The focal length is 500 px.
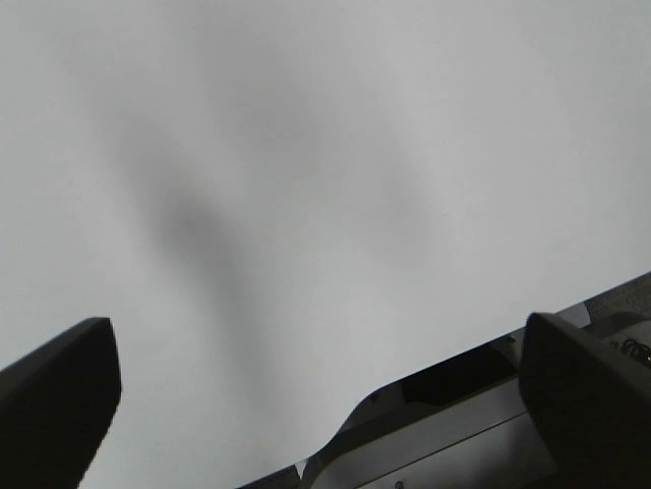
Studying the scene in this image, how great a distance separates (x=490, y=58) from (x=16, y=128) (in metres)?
0.272

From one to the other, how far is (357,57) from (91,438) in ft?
0.805

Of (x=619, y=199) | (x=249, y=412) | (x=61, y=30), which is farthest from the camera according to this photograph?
(x=619, y=199)

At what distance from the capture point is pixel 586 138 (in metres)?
0.324

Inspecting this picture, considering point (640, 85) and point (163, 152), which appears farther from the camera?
point (640, 85)

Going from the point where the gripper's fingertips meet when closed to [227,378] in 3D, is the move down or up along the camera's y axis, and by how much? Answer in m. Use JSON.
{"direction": "down", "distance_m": 0.060}

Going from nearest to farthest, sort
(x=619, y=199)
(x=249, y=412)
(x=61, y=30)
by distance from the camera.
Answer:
(x=61, y=30)
(x=249, y=412)
(x=619, y=199)

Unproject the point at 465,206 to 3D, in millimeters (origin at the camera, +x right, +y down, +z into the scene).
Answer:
(89, -10, 314)

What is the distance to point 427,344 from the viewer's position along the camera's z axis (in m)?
0.318

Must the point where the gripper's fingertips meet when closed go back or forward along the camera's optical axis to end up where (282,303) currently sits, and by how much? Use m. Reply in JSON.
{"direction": "forward", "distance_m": 0.178}

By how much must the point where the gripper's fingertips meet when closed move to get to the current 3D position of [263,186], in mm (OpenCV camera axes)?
(-35, -52, 170)

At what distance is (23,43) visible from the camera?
264 mm

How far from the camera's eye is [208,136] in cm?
28.3

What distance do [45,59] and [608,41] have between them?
33.2 cm

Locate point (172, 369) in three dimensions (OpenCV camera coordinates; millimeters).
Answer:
(-87, 85, 292)

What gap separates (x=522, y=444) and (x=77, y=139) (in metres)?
0.511

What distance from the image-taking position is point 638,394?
8.3 cm

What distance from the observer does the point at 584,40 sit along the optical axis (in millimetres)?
318

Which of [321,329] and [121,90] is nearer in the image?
[121,90]

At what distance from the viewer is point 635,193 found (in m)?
0.333

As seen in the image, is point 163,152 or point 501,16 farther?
point 501,16

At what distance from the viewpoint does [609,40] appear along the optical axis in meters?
0.321

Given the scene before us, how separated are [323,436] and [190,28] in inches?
9.89

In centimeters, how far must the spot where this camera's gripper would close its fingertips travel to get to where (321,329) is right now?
18.7

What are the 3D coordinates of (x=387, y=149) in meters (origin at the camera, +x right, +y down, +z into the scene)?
(0.038, -0.044, 0.302)

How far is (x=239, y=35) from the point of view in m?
0.282

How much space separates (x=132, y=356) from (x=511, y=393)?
16.34 inches
